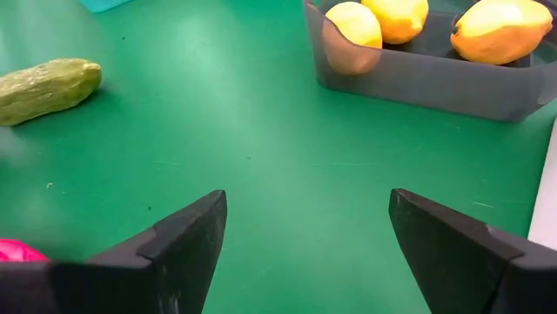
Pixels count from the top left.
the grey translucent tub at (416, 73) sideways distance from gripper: right by 4 inches
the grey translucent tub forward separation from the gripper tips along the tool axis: 5 inches
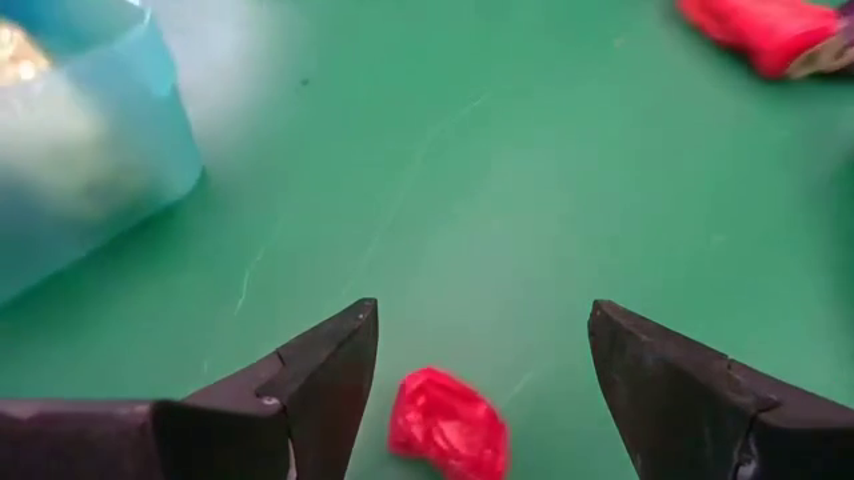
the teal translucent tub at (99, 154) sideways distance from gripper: left by 5 inches
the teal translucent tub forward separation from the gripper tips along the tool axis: 2 inches
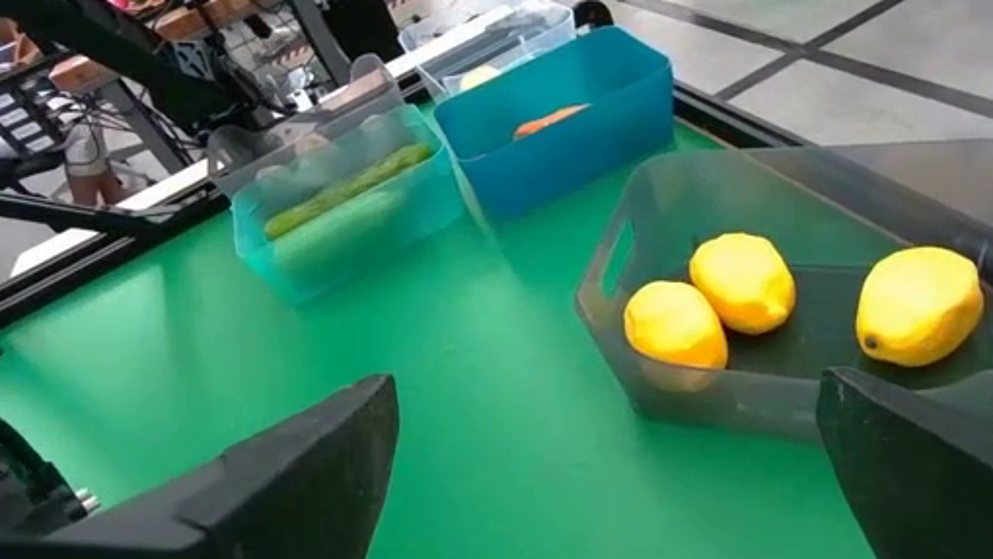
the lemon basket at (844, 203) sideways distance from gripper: right by 7 inches
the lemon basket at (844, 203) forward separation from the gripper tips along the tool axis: 11 inches
